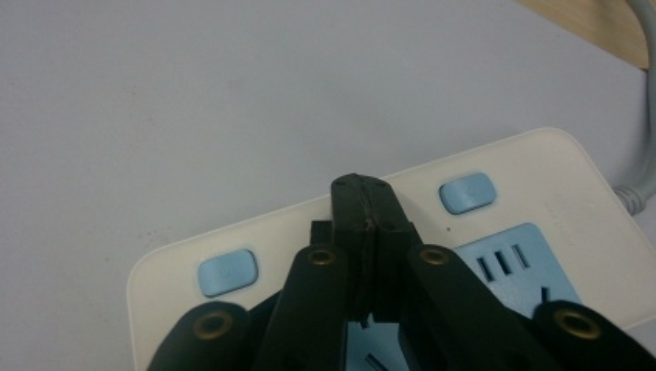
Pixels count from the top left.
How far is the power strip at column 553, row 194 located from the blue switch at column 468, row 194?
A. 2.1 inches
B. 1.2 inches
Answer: B
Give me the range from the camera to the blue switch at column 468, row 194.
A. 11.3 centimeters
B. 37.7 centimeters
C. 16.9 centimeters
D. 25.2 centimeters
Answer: A
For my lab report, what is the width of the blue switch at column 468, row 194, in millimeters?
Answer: 11 millimeters
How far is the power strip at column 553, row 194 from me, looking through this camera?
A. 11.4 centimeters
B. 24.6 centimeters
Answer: A
